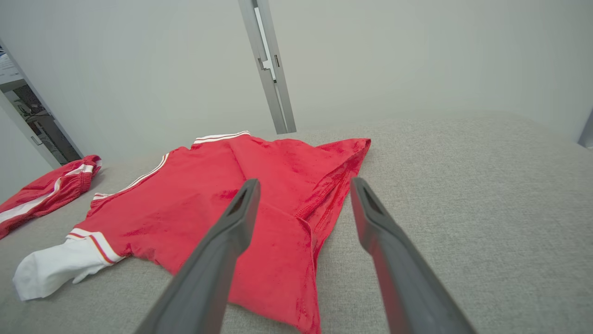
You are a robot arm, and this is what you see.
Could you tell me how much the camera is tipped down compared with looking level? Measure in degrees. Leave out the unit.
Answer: 33
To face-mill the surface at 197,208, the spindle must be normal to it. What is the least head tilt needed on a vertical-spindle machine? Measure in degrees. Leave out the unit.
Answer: 27
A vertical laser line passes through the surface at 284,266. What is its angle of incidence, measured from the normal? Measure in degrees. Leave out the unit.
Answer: 3
